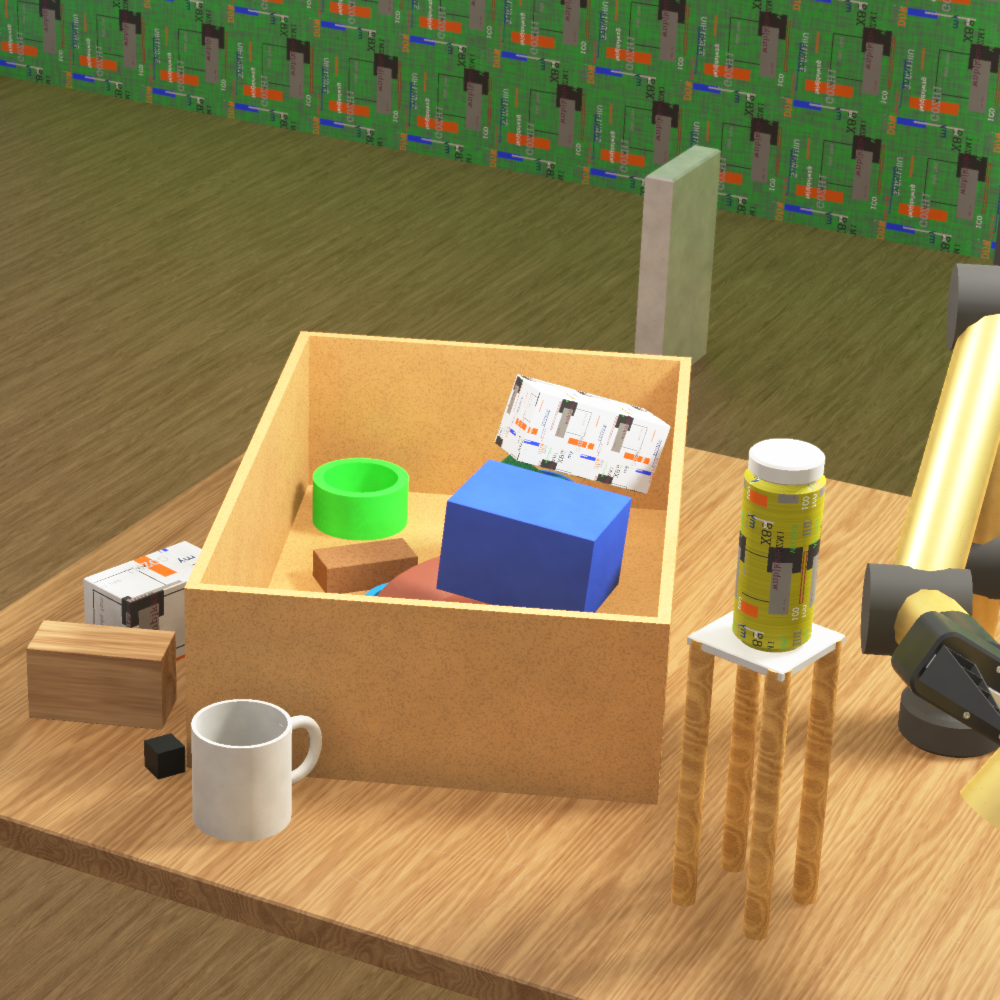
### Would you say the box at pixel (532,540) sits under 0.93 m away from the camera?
No

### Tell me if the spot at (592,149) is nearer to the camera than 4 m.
No

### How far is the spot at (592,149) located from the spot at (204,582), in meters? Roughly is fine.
3.9

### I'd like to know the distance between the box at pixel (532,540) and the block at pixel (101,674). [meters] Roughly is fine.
0.4

